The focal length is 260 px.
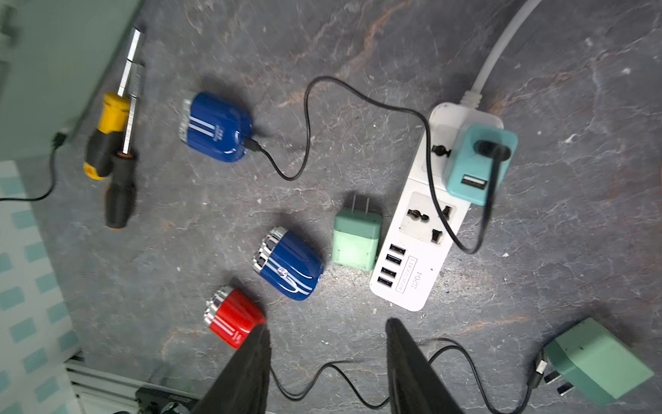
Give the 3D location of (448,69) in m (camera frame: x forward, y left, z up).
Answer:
(0.205, -0.094, 0.103)

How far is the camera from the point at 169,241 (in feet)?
1.132

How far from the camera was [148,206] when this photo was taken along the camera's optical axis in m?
0.342

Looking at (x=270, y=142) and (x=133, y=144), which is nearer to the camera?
(x=270, y=142)

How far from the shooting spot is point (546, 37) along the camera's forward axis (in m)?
0.183

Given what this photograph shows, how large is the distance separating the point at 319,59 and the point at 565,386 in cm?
34.7

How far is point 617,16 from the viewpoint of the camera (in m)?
0.171

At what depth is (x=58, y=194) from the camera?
0.397 meters

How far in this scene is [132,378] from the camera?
0.456m

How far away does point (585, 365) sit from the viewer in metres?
0.203

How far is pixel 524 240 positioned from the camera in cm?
21.9

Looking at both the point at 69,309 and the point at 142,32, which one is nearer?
the point at 142,32

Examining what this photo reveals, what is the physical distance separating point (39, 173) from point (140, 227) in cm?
21.8

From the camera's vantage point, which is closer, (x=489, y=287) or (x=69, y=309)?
(x=489, y=287)

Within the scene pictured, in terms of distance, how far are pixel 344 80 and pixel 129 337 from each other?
50.8 centimetres

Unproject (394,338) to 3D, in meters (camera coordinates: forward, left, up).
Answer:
(0.088, -0.021, -0.041)

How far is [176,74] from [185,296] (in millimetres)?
270

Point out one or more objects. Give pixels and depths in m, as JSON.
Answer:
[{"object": "white power strip", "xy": [422, 231], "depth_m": 0.212}, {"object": "loose green adapter", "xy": [356, 235], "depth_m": 0.233}, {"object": "teal adapter", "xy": [482, 163], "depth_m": 0.147}, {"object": "red shaver", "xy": [234, 317], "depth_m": 0.299}]
